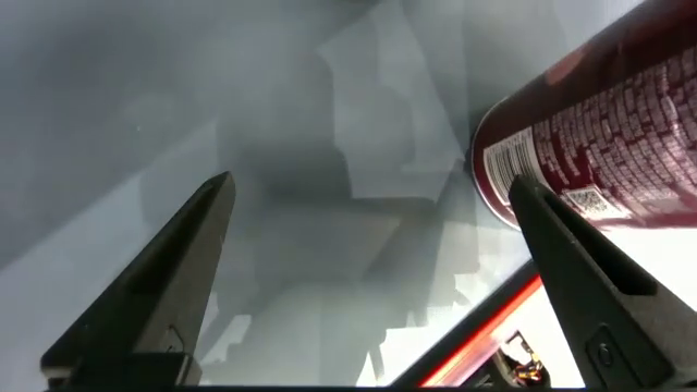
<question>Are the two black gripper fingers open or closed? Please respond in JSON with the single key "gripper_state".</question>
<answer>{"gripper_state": "open"}</answer>
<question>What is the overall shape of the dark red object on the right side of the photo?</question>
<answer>The dark red object is cylindrical.</answer>
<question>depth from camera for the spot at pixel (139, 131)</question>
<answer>16.2 cm, roughly.</answer>
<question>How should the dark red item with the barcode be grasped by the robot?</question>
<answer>It should be gripped around its sides with moderate, even force so that its wall is not dented.</answer>
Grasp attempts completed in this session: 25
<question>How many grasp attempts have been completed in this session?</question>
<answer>25 grasp attempts</answer>
